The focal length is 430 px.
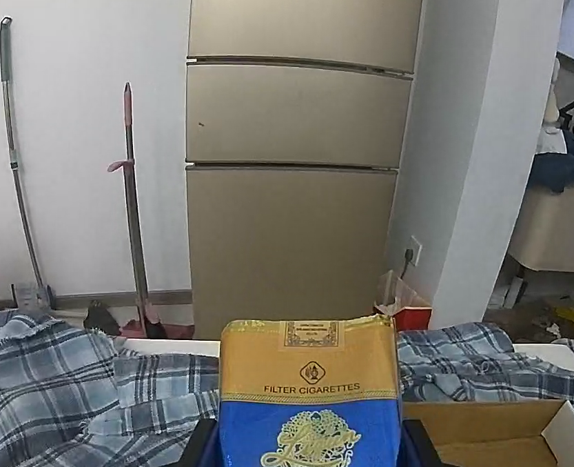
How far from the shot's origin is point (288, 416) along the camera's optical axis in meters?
0.108

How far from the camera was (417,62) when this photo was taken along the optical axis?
1.443m

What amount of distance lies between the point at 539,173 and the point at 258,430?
138.6 centimetres

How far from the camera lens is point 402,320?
1.307 m

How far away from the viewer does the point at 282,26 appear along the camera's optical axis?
86.2cm

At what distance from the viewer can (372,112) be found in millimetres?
971

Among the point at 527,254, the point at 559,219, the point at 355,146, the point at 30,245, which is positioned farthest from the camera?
the point at 30,245

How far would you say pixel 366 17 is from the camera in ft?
2.859

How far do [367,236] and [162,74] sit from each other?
85.7 centimetres

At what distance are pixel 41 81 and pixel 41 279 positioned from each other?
30.57 inches

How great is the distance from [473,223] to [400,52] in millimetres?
596

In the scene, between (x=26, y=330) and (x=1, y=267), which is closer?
(x=26, y=330)

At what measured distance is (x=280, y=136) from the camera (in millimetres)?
969

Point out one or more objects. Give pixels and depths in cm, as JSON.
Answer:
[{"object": "soft cigarette pack", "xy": [311, 461], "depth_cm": 9.9}]

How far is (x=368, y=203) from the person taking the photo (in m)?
1.067

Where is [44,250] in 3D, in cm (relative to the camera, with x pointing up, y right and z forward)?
(-2.5, -95.8, 148.4)

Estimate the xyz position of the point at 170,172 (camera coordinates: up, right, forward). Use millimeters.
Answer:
(226, -408, 1455)

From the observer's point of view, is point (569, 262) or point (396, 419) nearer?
point (396, 419)
